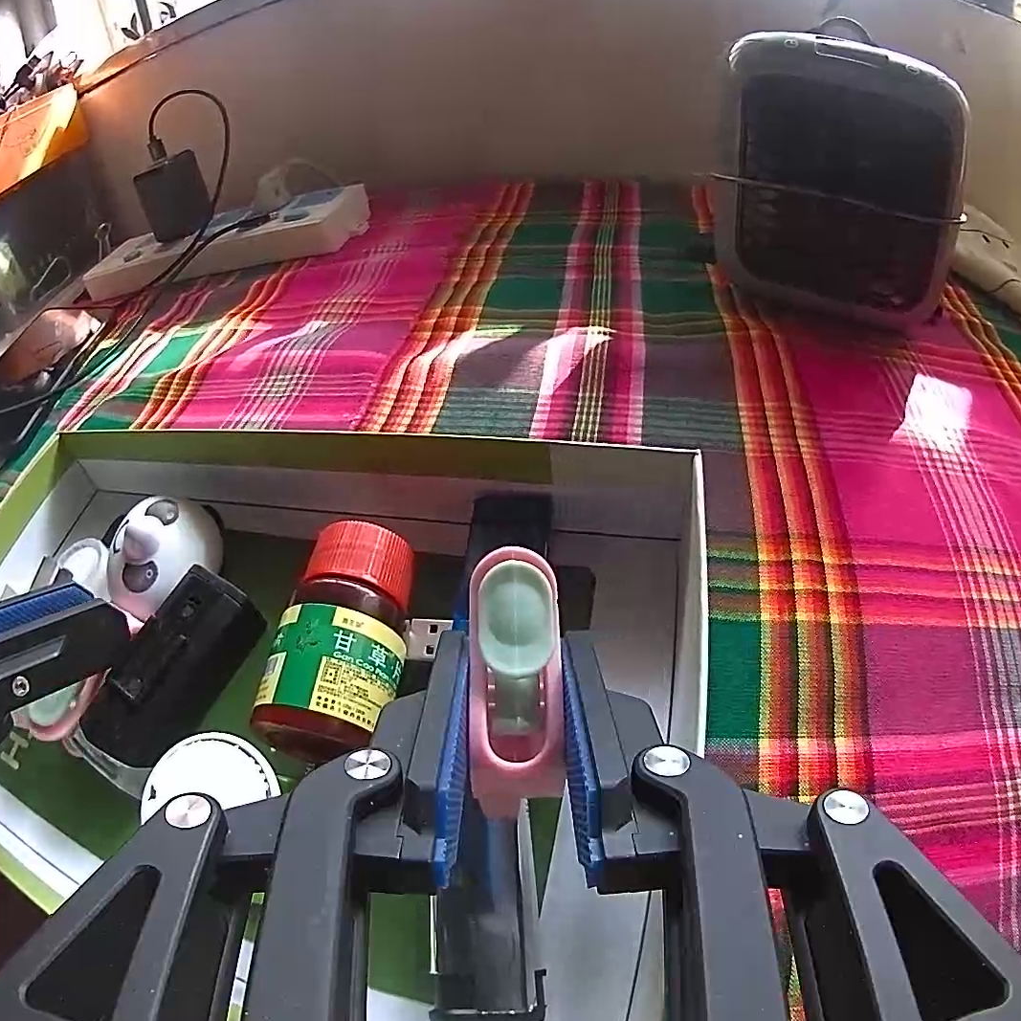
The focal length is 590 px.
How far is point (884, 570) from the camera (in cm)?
15.1
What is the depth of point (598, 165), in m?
0.390
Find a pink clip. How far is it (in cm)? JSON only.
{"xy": [514, 769], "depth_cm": 9.8}
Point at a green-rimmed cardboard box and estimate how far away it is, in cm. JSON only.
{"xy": [626, 505], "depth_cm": 15.8}
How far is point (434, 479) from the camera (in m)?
0.164
